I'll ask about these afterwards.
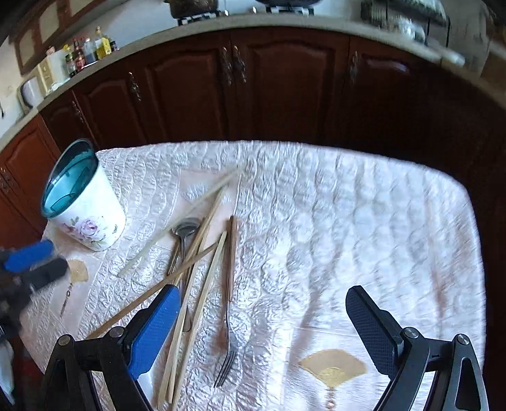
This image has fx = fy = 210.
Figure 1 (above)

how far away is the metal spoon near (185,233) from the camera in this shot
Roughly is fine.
0.27 metres
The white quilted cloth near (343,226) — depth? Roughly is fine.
0.26 metres
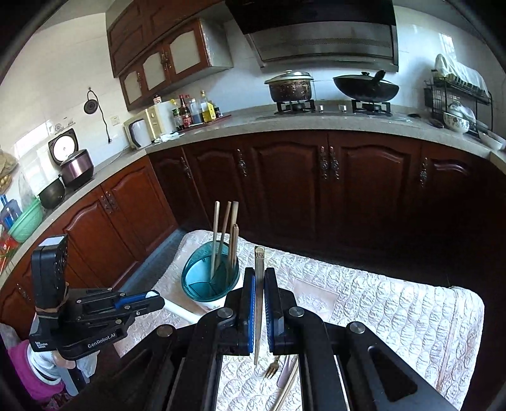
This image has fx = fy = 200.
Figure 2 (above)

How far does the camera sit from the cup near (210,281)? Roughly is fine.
0.40 metres
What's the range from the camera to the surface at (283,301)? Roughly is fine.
0.09 metres
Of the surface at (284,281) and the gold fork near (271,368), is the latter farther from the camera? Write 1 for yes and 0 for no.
0
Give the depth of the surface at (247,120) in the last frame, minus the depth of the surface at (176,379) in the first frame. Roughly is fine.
0.69 metres
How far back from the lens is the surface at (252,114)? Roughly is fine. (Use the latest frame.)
1.11 metres
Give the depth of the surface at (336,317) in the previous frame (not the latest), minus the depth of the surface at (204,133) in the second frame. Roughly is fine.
-0.71 metres
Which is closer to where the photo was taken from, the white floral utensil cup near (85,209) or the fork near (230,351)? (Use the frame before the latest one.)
the fork
